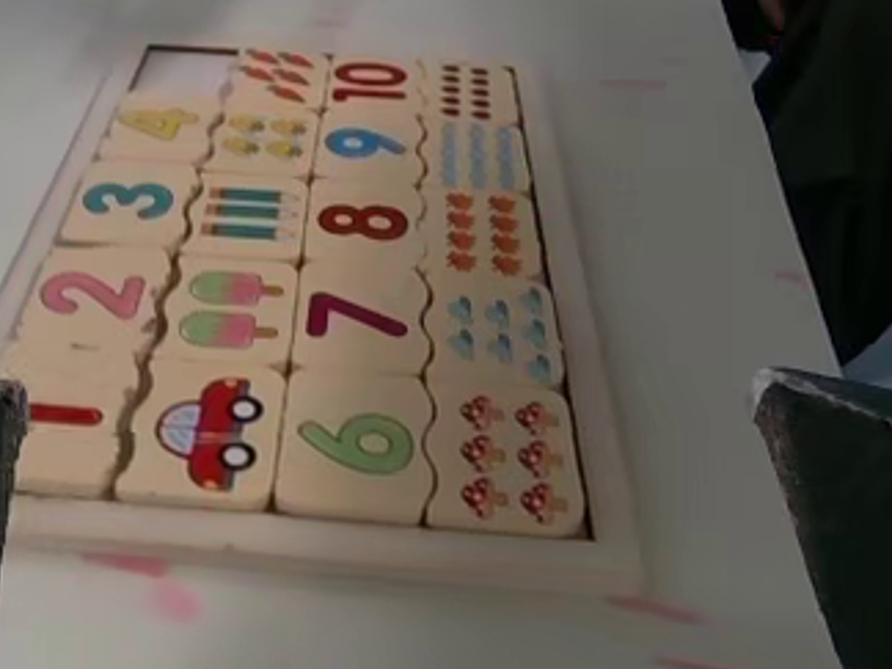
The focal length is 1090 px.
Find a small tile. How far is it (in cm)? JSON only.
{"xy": [356, 425], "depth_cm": 21.0}
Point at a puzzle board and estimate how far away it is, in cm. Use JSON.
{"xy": [295, 328], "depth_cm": 23.2}
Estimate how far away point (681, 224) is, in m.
0.278
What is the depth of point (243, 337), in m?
0.229
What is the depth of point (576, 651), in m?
0.175
